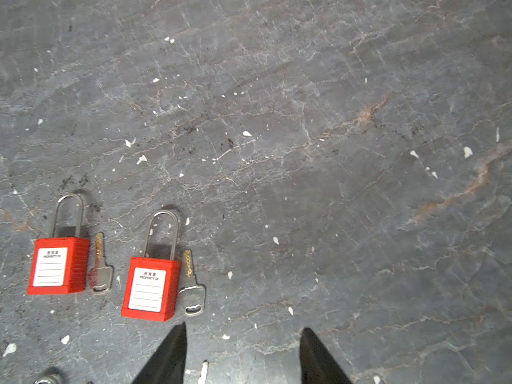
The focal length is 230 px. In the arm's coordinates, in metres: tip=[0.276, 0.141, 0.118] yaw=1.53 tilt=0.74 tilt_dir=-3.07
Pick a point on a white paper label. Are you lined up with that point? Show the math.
White paper label: pixel (51, 257)
Spot straight below the gripper: (251, 302)
Offset right in the picture ≈ -0.175 m
Offset up in the picture ≈ 0.036 m
Picture right, in the arm's axes = (cos(yaw), sin(yaw)) = (cos(1.53), sin(1.53)) = (0.041, 0.999)
Picture up, in the arm's axes = (-sin(yaw), cos(yaw)) = (-0.999, 0.041)
Move = offset right × picture right + offset up × picture up = -0.175 × (0.041, 0.999) + 0.036 × (-0.999, 0.041) = (-0.043, -0.173) m
Goal = tip + move = (0.276, 0.141) + (-0.043, -0.173) = (0.233, -0.032) m
Distance to move = √((-0.043)² + (-0.173)²) = 0.178 m
Lined up (within 0.02 m)? 0.178 ≥ 0.02, so no
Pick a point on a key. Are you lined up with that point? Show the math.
Key: pixel (99, 276)
Spot straight below the gripper: (251, 302)
Offset right in the picture ≈ -0.140 m
Offset up in the picture ≈ 0.021 m
Picture right, in the arm's axes = (cos(yaw), sin(yaw)) = (cos(1.53), sin(1.53)) = (0.041, 0.999)
Picture up, in the arm's axes = (-sin(yaw), cos(yaw)) = (-0.999, 0.041)
Move = offset right × picture right + offset up × picture up = -0.140 × (0.041, 0.999) + 0.021 × (-0.999, 0.041) = (-0.027, -0.139) m
Goal = tip + move = (0.276, 0.141) + (-0.027, -0.139) = (0.249, 0.002) m
Distance to move = √((-0.027)² + (-0.139)²) = 0.142 m
Lined up (within 0.02 m)? 0.142 ≥ 0.02, so no
